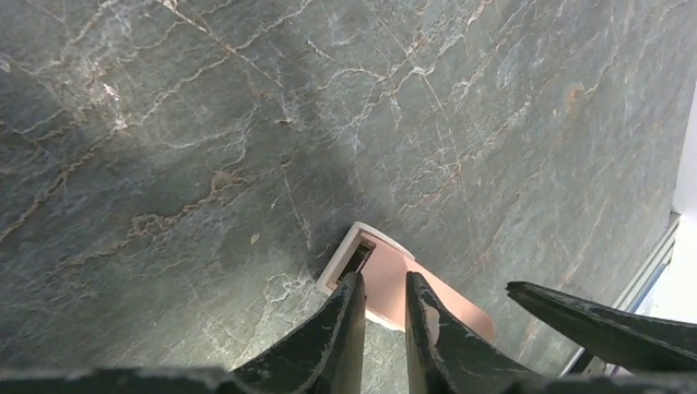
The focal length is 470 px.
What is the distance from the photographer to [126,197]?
0.122 meters

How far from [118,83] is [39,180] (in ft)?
0.090

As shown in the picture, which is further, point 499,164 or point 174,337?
point 499,164

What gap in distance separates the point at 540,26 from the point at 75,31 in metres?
0.195

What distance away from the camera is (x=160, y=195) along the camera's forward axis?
0.416 feet

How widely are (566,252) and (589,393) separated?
13.06 inches

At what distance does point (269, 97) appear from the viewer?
0.140 m

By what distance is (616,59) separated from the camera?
29.2cm

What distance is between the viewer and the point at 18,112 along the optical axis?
0.339 ft

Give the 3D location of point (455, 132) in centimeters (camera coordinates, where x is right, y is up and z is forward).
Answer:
(4.6, 2.8, 20.2)

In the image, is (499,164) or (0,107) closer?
(0,107)

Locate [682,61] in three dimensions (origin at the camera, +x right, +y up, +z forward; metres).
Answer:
(0.284, 0.116, 0.383)

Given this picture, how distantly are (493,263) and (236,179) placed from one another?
6.66 inches

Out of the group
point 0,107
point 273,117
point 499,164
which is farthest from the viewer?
point 499,164

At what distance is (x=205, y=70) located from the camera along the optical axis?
12.6 centimetres

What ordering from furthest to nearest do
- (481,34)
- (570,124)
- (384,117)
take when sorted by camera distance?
(570,124) → (481,34) → (384,117)

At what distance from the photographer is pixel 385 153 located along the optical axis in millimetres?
177

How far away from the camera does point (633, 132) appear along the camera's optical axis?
353 mm

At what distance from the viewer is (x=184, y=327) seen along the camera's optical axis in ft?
0.465

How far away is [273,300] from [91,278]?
2.27 inches

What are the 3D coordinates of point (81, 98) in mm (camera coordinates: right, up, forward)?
(-58, 21, 110)

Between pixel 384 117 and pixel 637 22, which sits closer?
pixel 384 117

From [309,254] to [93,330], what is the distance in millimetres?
68
